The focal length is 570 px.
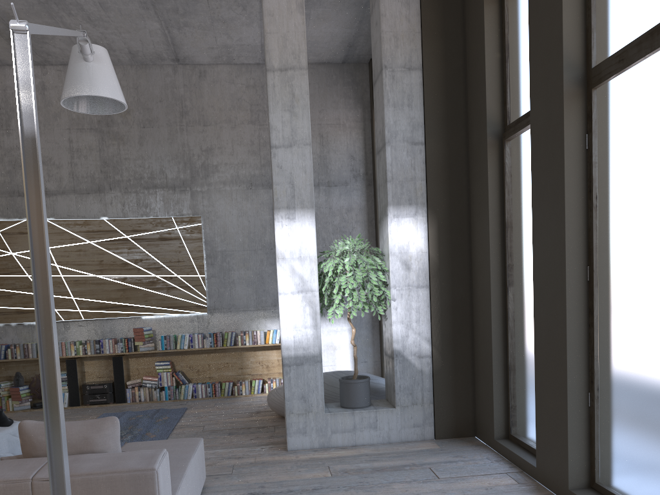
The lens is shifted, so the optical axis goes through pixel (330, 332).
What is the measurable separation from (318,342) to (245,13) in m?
4.43

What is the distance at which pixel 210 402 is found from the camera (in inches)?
335

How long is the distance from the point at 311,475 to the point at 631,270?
3030 millimetres

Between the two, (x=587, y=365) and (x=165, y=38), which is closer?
(x=587, y=365)

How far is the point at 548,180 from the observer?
13.7 ft

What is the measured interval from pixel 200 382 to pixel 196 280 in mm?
1628

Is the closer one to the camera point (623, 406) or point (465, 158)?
point (623, 406)

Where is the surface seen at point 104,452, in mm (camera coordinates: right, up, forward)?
(-1289, -684, 3235)

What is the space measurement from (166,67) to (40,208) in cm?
744

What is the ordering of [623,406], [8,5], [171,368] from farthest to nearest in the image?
1. [171,368]
2. [8,5]
3. [623,406]

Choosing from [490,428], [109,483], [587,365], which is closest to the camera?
[109,483]

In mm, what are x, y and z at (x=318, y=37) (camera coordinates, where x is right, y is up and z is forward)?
(-157, 4127, 7891)

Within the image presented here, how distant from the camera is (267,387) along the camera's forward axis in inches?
350

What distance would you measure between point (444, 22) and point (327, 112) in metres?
3.51

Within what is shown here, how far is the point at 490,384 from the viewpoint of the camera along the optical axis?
552 cm

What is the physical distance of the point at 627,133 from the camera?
356 cm

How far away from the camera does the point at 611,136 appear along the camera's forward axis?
3.72 m

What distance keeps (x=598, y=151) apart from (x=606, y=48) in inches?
25.4

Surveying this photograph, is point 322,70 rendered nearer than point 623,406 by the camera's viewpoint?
No

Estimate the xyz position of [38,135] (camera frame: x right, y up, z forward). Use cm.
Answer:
(-112, 76, 218)

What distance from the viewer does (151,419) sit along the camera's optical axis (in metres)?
7.43

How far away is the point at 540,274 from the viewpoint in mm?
4376

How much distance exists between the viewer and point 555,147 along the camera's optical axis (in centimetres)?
404
